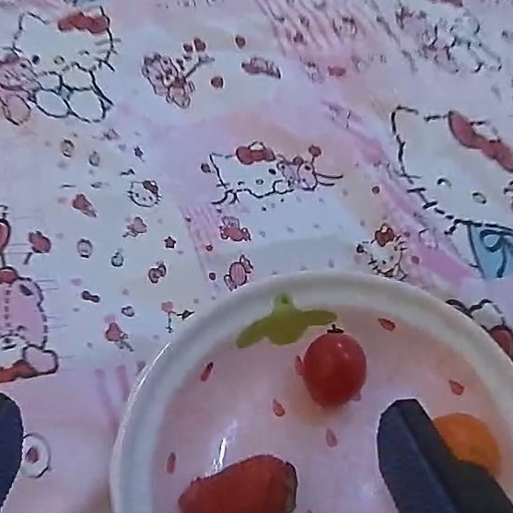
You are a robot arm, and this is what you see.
Between the cherry tomato at pixel (334, 365) and the strawberry at pixel (248, 498), which has the smaller pixel column number, counting from the image's left edge: the cherry tomato at pixel (334, 365) or the strawberry at pixel (248, 498)?
A) the strawberry
B) the cherry tomato
A
After turning this image a quarter turn counterclockwise, is the cherry tomato at pixel (334, 365) above or below the strawberry at pixel (248, 498)?
A) above
B) below
A
